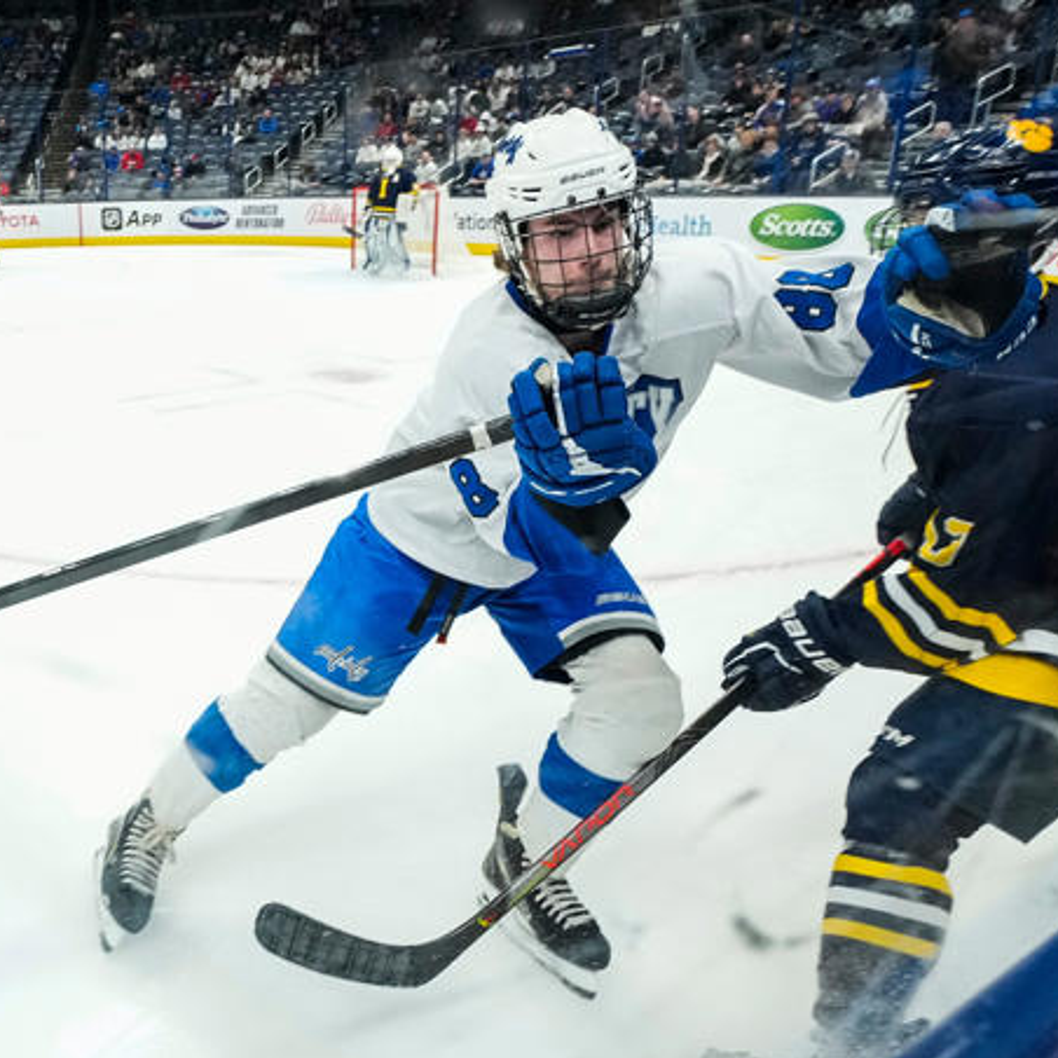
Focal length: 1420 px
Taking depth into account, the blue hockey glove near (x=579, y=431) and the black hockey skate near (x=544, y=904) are 0.7 meters apart.
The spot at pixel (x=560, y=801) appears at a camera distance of 2.1 meters.
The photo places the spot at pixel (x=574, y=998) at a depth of 2.0 meters.
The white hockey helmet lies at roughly 1.9 meters from the camera.
